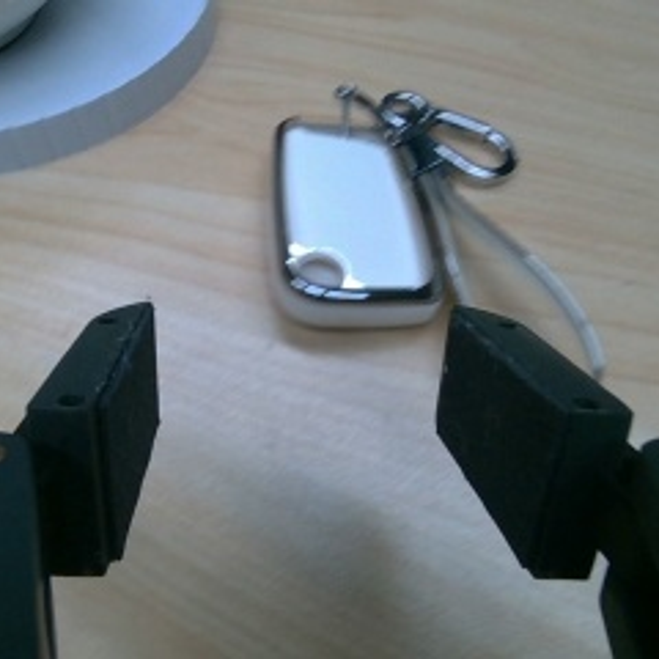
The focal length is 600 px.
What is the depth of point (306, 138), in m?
0.170
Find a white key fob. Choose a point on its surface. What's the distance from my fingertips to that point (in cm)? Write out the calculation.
Where the fingertips would meet: at (298, 364), depth ~ 11.2 cm
White key fob: at (355, 278), depth ~ 14.5 cm
Forward = object depth - fingertip depth = 14.5 - 11.2 = 3.3 cm
Right of the fingertips ~ 1.6 cm
Down from the fingertips ~ -1.9 cm
Straight-line distance = sqrt(forward**2 + right**2 + down**2) = sqrt(3.3**2 + 1.6**2 + (-1.9)**2) = 4.1 cm
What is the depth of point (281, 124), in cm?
17.3
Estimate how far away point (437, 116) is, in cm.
19.4
